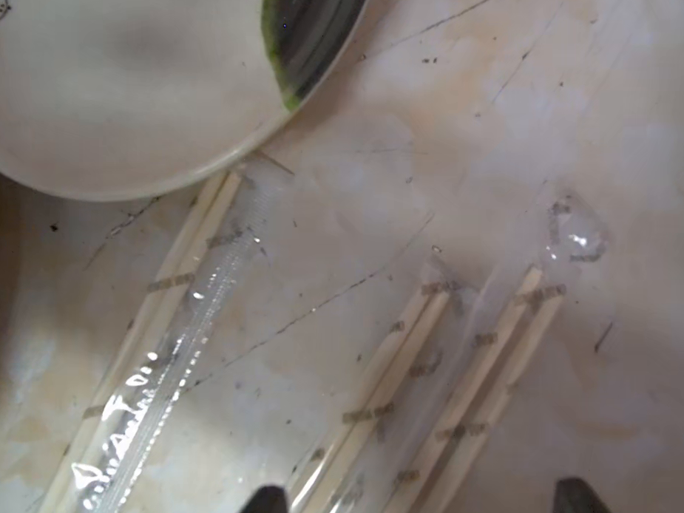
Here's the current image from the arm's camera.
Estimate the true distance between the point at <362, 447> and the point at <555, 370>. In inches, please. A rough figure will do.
~2 inches
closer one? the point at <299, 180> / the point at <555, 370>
the point at <555, 370>
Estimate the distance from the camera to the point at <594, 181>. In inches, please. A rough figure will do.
~5 inches
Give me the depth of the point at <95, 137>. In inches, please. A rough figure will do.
~7 inches
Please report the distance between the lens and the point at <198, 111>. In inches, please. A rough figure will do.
~6 inches
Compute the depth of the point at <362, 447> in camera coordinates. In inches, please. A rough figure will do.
~5 inches
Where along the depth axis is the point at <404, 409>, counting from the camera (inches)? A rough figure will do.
~5 inches
